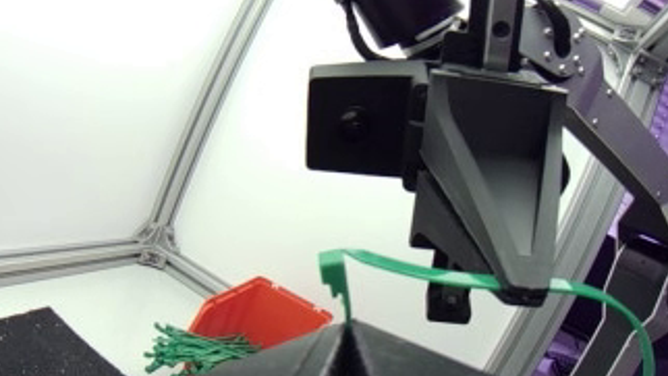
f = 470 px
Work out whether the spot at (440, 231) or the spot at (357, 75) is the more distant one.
spot at (357, 75)

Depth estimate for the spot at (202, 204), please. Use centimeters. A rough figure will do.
92

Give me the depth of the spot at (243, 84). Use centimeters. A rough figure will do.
91

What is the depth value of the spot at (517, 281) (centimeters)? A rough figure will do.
10

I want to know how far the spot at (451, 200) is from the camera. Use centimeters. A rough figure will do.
14

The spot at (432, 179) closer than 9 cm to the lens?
no

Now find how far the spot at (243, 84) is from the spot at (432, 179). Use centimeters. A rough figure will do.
80

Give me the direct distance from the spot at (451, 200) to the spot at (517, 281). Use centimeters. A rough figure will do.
4

